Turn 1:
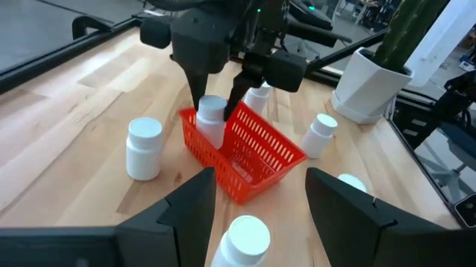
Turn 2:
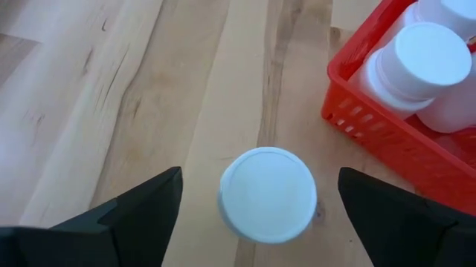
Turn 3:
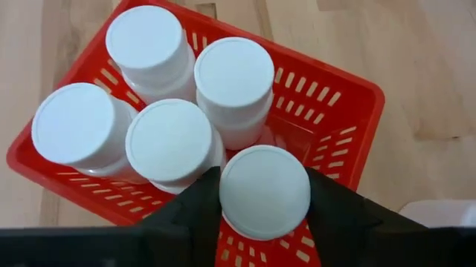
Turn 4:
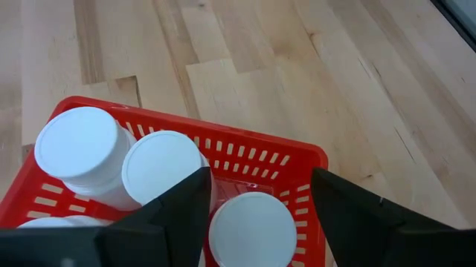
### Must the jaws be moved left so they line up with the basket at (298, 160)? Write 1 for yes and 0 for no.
0

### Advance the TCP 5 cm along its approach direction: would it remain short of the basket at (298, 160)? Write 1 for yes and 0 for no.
0

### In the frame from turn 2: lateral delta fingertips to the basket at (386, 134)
7.0 cm right.

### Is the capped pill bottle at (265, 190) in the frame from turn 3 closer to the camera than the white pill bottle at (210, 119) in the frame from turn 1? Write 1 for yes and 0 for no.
1

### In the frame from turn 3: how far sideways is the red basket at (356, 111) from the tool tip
5.2 cm right.

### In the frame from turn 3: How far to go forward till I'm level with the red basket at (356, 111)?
About 3.0 cm.

